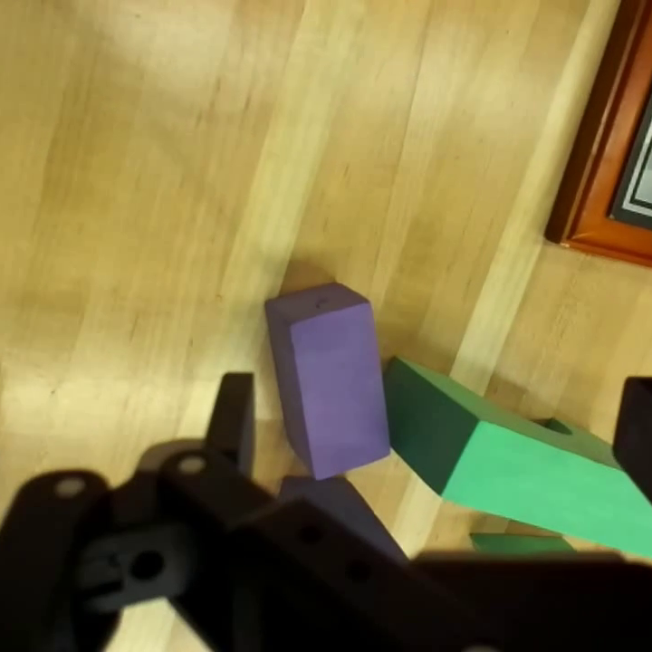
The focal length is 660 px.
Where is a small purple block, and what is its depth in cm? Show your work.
Pixel: (321, 329)
Endpoints: (314, 288), (346, 471)
Span in the image = √((346 - 314)² + (471 - 288)²) = 186 px
Real span ≈ 8.4 cm
Distance = focal length · real span / span in the image = 660 · 8.4 / 186 = 29.8 cm
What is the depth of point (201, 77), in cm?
26.5
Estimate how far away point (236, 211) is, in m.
0.29
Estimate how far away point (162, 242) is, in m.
0.28
